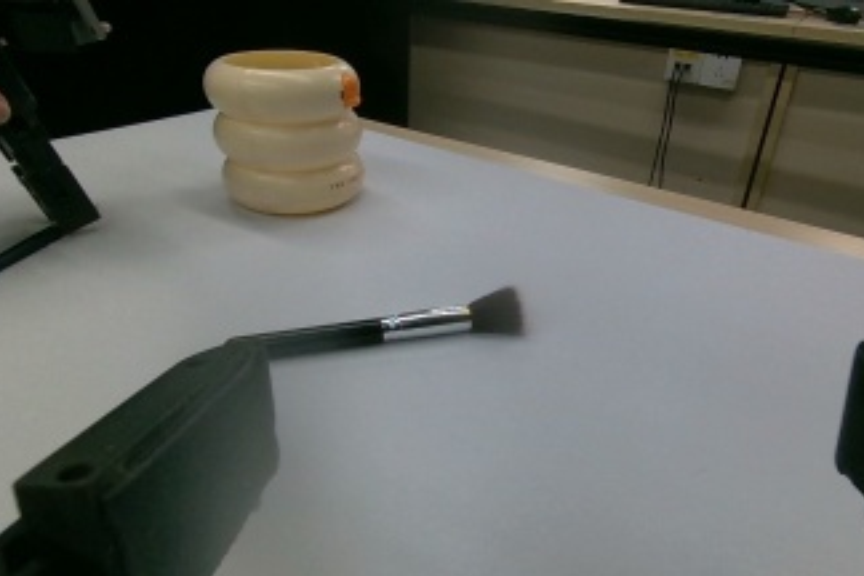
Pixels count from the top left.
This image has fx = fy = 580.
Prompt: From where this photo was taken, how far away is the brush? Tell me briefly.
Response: Somewhere near 28.9 cm.

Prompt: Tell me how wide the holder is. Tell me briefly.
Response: 9.8 cm, roughly.

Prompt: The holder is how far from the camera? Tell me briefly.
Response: Looks like 38.2 cm.

